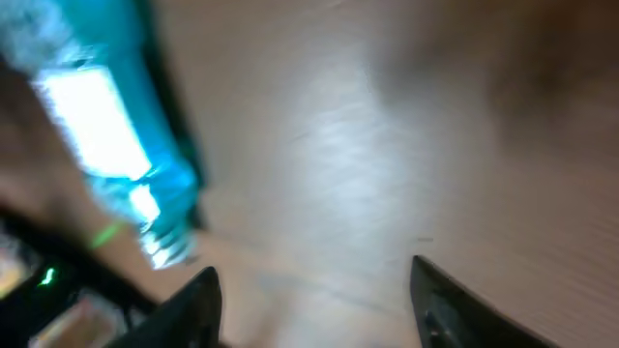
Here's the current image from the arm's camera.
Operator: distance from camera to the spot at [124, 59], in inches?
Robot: Around 6.1 inches.
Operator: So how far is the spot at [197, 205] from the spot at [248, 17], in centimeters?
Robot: Around 14.1 centimeters.
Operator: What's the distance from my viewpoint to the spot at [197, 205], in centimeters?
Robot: Around 22.7 centimeters.
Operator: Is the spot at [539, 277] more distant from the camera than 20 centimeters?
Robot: No.
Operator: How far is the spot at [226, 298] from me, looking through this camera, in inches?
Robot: Around 11.2 inches.
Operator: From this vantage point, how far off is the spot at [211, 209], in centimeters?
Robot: Around 22.1 centimeters.
